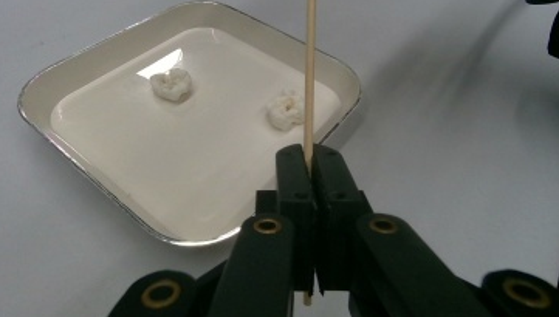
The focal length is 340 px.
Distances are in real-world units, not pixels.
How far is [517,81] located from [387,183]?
15.0cm

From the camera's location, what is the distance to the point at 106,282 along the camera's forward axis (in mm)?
139

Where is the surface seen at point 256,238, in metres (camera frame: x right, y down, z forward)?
(-0.005, 0.016, 0.066)

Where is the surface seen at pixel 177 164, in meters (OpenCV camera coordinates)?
(-0.054, 0.003, 0.176)

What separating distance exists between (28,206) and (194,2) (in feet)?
0.559

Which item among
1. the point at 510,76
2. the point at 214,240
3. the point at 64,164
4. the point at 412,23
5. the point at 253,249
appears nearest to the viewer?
the point at 253,249

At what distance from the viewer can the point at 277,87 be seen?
0.716 ft

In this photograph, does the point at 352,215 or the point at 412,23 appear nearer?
the point at 352,215

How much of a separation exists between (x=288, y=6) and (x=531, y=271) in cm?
24.6

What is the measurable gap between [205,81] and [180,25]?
0.193 feet

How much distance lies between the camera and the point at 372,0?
0.994 ft

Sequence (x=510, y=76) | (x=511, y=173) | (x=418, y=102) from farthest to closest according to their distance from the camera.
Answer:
1. (x=510, y=76)
2. (x=418, y=102)
3. (x=511, y=173)

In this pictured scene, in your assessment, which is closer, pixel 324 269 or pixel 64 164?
pixel 324 269

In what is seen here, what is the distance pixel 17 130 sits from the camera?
0.596ft

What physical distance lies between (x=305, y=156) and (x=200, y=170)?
9.3 cm

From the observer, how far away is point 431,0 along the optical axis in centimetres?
31.1

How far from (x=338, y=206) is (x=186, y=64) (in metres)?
0.184

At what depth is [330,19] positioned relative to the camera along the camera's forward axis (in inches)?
10.95

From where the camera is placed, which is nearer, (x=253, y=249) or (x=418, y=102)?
(x=253, y=249)

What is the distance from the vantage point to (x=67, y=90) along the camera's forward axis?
195 millimetres

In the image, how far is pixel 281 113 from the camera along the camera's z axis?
0.191m

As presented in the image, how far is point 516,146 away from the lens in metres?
0.208

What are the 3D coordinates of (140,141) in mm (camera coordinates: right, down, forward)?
(-77, -9, 183)
